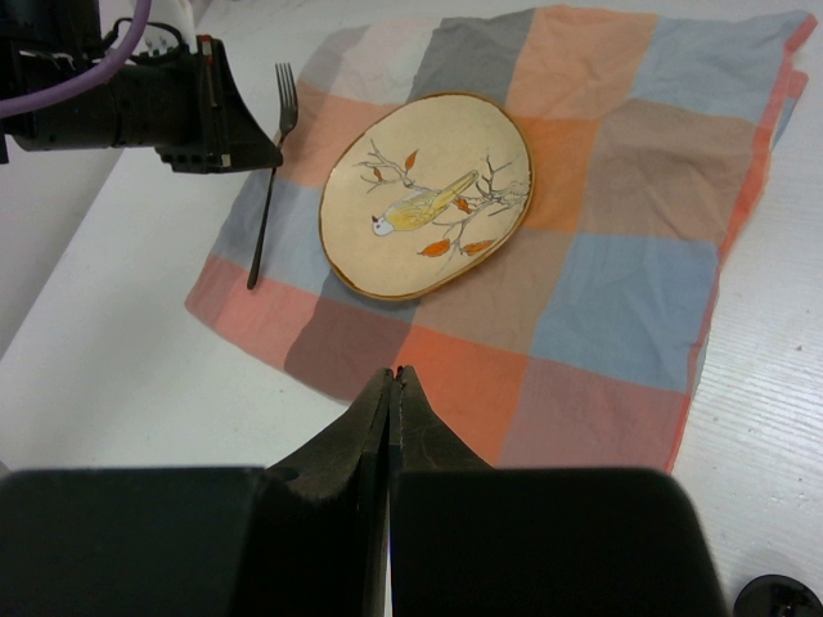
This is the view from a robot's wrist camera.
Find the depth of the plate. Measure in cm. 44.4 centimeters.
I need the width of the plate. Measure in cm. 19.3 centimeters.
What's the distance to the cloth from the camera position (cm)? 34.5 centimeters.
